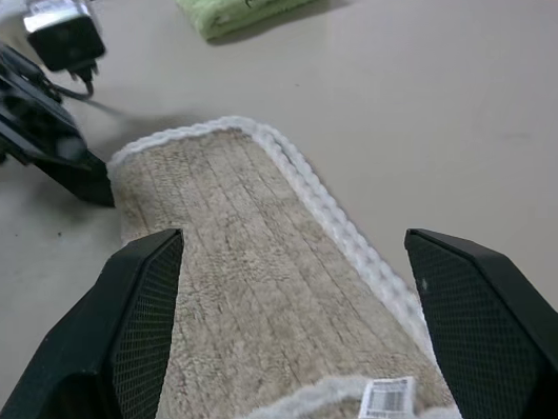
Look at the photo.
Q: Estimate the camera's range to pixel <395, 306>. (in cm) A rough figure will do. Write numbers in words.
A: nineteen centimetres
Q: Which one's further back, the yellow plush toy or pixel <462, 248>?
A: no yellow plush toy in view
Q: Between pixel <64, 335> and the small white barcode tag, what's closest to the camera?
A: pixel <64, 335>
